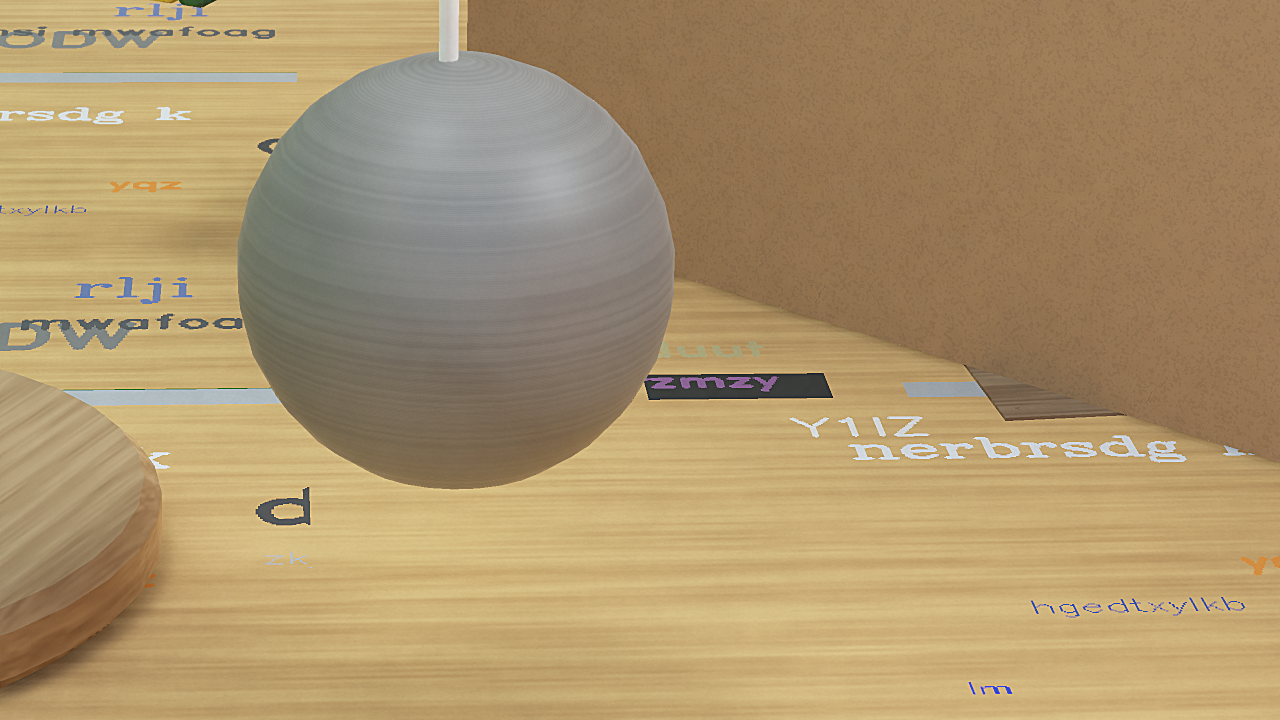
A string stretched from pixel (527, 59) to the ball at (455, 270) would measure 26.5 centimetres.
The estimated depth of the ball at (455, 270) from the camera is 49.4 centimetres.
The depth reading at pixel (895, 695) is 56.6 centimetres.
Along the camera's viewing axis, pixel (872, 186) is 70.3 centimetres out.
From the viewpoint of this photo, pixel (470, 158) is 49.8 centimetres away.
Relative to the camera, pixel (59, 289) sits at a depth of 72.6 centimetres.
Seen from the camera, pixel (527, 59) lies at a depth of 75.4 centimetres.
